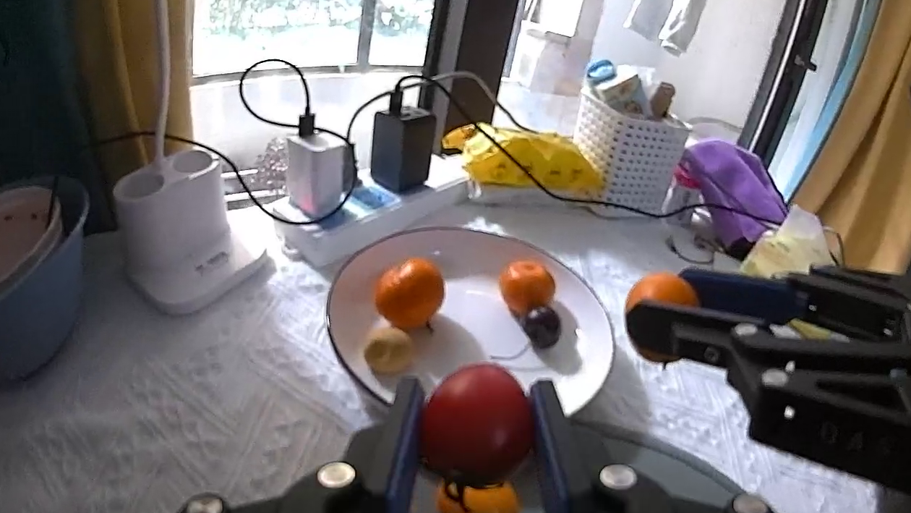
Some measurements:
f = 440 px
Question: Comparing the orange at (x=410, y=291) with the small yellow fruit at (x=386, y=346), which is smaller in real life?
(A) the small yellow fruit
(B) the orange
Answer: A

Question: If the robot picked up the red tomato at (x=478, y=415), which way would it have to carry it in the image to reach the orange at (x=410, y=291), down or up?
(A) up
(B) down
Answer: A

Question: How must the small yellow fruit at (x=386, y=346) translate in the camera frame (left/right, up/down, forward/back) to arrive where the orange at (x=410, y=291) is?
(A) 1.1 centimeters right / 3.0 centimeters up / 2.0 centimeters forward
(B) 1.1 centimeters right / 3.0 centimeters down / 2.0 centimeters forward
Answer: A

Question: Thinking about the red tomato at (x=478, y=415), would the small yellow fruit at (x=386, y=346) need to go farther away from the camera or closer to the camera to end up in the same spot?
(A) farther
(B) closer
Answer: B

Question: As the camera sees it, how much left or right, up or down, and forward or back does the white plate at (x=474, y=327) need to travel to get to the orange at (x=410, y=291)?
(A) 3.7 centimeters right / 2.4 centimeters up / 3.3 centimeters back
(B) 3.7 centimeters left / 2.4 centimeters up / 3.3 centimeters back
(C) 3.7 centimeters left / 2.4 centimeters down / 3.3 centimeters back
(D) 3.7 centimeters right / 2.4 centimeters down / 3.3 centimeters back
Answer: B

